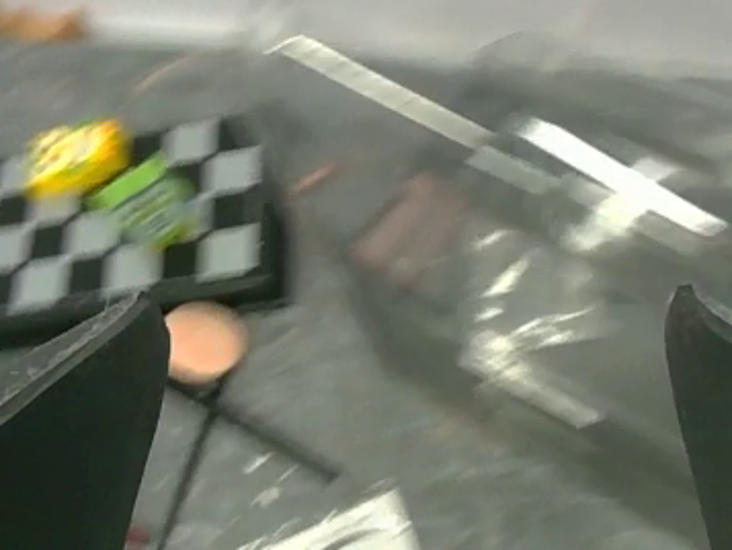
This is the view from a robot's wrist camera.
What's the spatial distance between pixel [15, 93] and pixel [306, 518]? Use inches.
Roughly 19.6 inches in a straight line.
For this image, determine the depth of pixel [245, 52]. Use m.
0.780 meters.
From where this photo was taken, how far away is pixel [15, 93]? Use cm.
Somewhere near 82.4 centimeters.
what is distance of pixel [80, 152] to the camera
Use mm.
About 686 millimeters.
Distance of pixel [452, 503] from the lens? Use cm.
Somewhere near 54.9 centimeters.
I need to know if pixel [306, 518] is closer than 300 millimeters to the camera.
no
